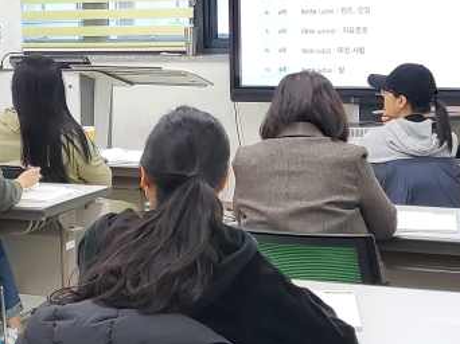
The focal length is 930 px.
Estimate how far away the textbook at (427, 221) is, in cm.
289.5
